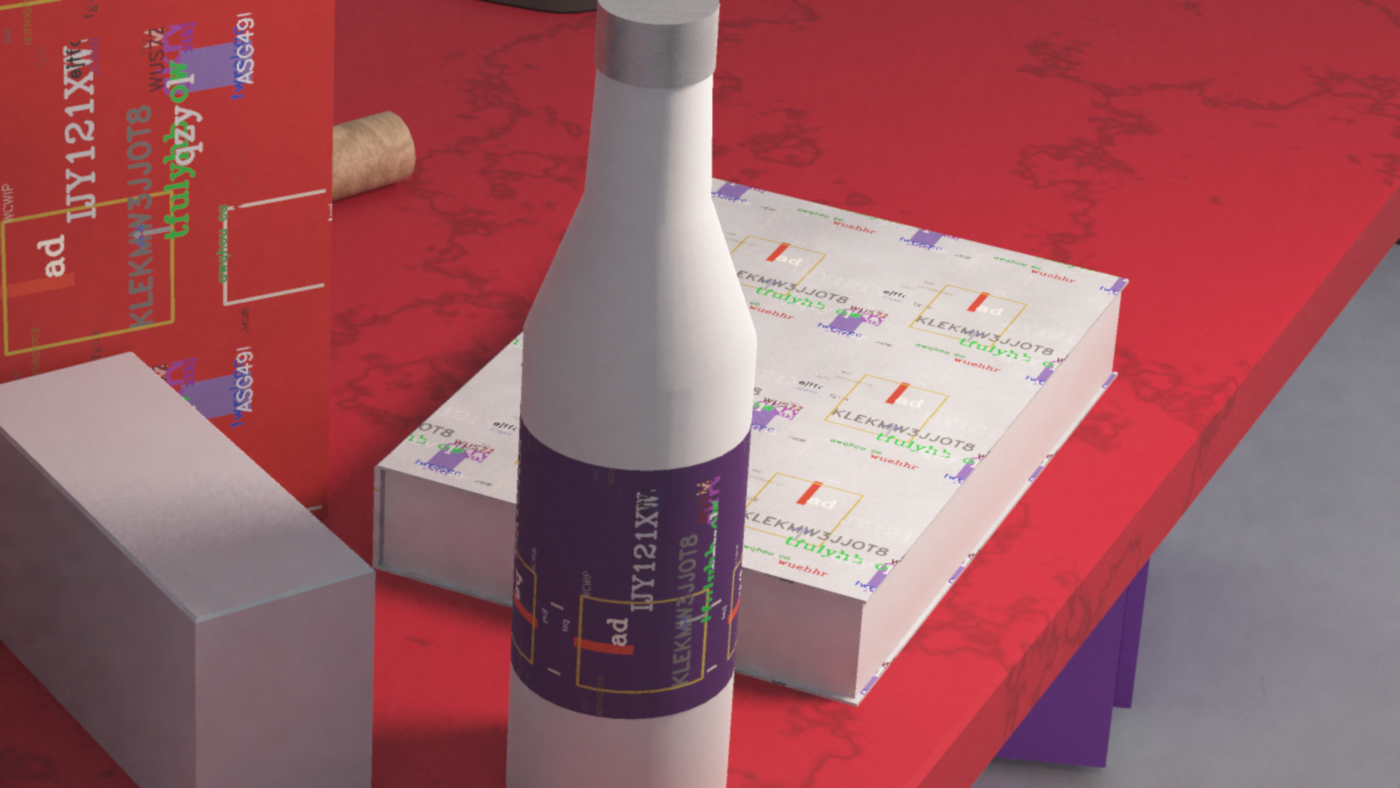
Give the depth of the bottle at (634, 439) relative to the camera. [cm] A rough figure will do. 104 centimetres
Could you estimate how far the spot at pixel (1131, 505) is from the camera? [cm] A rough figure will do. 127 centimetres
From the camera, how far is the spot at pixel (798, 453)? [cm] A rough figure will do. 122 centimetres
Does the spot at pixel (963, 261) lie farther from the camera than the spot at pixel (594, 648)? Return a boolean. True
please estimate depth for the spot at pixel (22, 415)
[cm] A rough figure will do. 114 centimetres
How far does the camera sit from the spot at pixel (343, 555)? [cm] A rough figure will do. 108 centimetres
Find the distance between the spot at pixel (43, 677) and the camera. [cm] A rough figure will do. 115 centimetres
